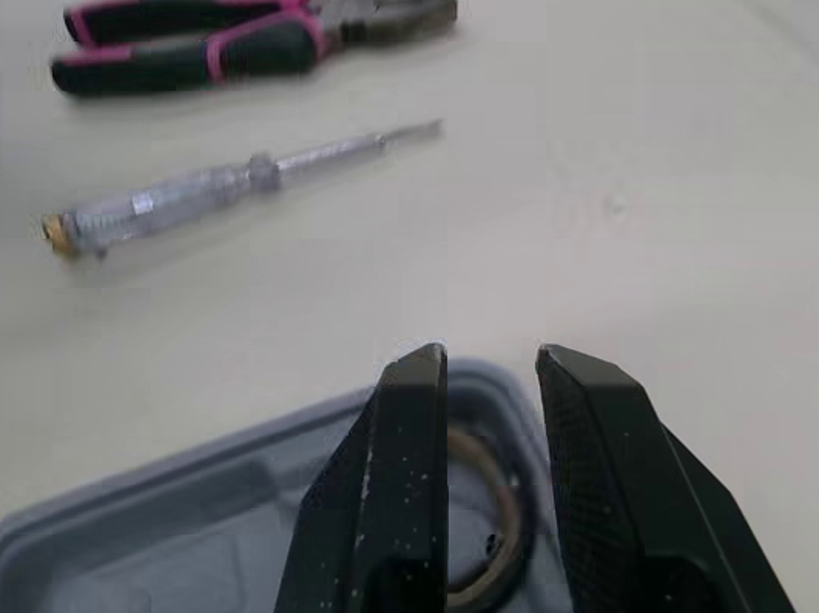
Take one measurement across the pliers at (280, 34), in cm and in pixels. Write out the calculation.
True size: about 14.8 cm
Edge pixels: (82, 48), (453, 22)
Size in the image = sqrt((453 - 82)^2 + (48 - 22)^2) = 372 px
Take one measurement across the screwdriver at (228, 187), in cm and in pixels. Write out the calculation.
True size: about 13.6 cm
Edge pixels: (52, 243), (440, 120)
Size in the image = sqrt((440 - 52)^2 + (243 - 120)^2) = 407 px
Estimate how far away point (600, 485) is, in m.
0.07
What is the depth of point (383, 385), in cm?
7.9
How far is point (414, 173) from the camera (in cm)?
21.1
